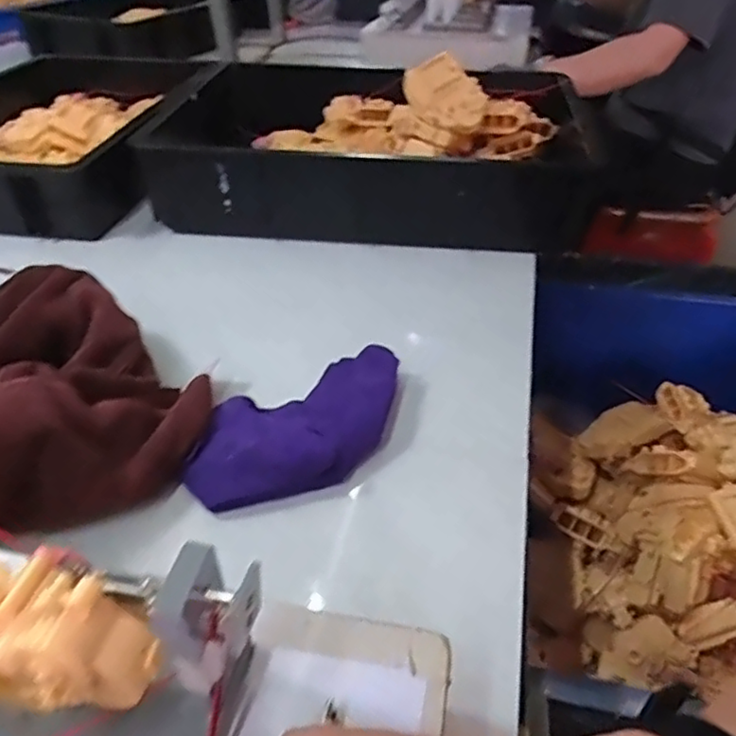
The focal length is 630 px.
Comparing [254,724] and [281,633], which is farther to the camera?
[281,633]

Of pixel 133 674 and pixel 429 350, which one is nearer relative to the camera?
pixel 133 674

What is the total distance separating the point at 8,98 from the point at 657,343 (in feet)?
3.356

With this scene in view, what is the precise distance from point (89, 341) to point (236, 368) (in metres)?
0.117

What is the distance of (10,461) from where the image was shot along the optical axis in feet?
1.156

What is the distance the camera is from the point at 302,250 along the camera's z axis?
0.692 metres

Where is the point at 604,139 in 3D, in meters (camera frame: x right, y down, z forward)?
(0.485, -0.468, 1.280)

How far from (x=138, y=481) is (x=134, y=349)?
130 mm

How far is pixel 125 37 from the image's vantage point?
1246 millimetres

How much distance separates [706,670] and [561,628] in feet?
0.413

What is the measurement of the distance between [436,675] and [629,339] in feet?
2.041

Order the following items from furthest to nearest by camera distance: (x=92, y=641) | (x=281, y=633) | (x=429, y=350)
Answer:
(x=429, y=350) > (x=281, y=633) > (x=92, y=641)

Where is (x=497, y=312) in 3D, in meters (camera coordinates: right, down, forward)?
(0.121, -0.052, 0.585)

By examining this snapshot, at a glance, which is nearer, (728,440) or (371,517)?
(371,517)

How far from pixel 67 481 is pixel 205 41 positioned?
3.945ft

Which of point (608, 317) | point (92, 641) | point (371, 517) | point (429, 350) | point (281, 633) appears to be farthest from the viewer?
point (608, 317)

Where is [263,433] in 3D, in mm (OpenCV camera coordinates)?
(-72, 45, 429)

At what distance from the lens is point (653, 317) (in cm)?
78.5

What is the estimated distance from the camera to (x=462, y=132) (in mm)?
738

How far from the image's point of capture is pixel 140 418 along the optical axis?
43.6 centimetres

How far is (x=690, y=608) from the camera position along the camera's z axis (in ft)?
1.739

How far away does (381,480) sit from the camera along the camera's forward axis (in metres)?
0.438

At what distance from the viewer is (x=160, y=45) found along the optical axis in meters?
1.298
